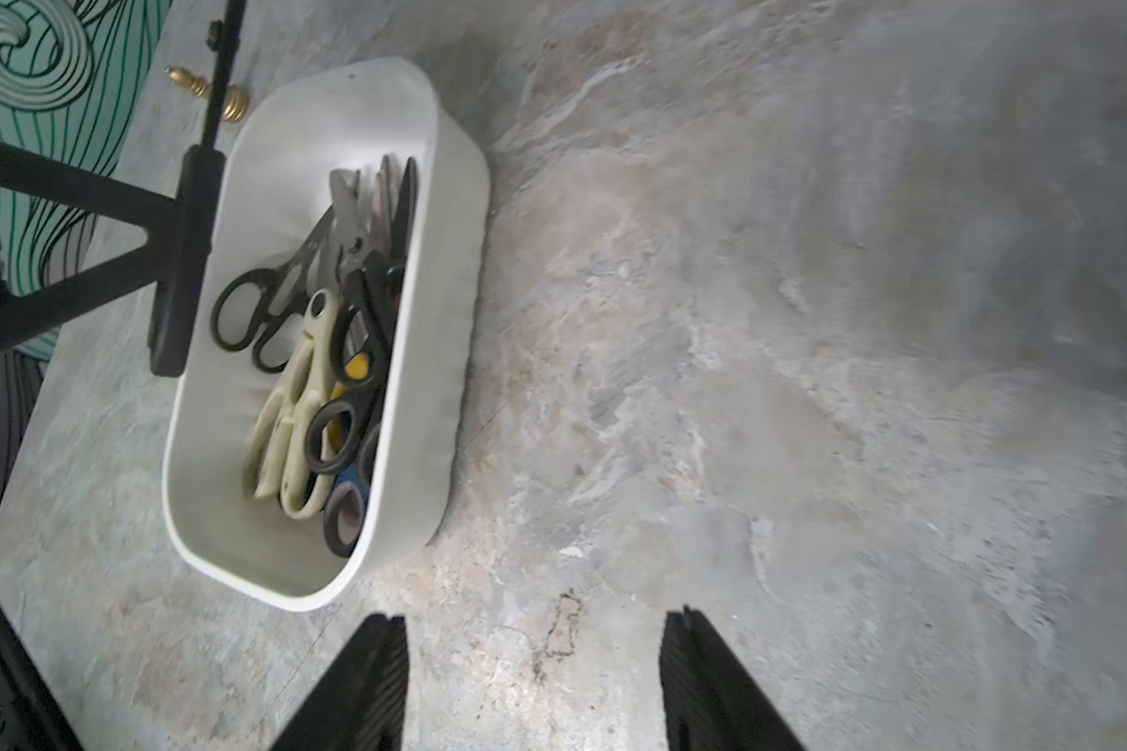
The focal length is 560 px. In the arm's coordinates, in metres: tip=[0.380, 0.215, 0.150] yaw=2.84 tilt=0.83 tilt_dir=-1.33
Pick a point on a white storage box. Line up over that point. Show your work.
White storage box: pixel (361, 112)
Where the gripper would land: (711, 537)
Gap right in the picture ~ -0.180 m
Gap up in the picture ~ 0.211 m
Picture right, in the arm's axes = (cos(yaw), sin(yaw)) = (cos(2.84), sin(2.84)) = (-0.955, 0.297)
Picture up, in the arm's axes = (-sin(yaw), cos(yaw)) = (-0.297, -0.955)
Move = gap right * picture right + gap up * picture up = -0.180 * (-0.955, 0.297) + 0.211 * (-0.297, -0.955) = (0.109, -0.255) m
New position = tip + move = (0.380, 0.215) + (0.109, -0.255) = (0.489, -0.040) m
Length of the move = sqrt(0.109**2 + (-0.255)**2) = 0.277 m
Lined up before the move (within 0.02 m)? 0.277 >= 0.02, so no
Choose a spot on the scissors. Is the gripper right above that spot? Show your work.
Scissors: pixel (283, 283)
Where the gripper would land: (711, 537)
Gap right in the picture ~ -0.239 m
Gap up in the picture ~ 0.122 m
Picture right, in the arm's axes = (cos(yaw), sin(yaw)) = (cos(2.84), sin(2.84)) = (-0.955, 0.297)
Picture up, in the arm's axes = (-sin(yaw), cos(yaw)) = (-0.297, -0.955)
Move = gap right * picture right + gap up * picture up = -0.239 * (-0.955, 0.297) + 0.122 * (-0.297, -0.955) = (0.192, -0.187) m
New position = tip + move = (0.380, 0.215) + (0.192, -0.187) = (0.572, 0.028) m
Length of the move = sqrt(0.192**2 + (-0.187)**2) = 0.268 m
Lined up (within 0.02 m)? 0.268 >= 0.02, so no
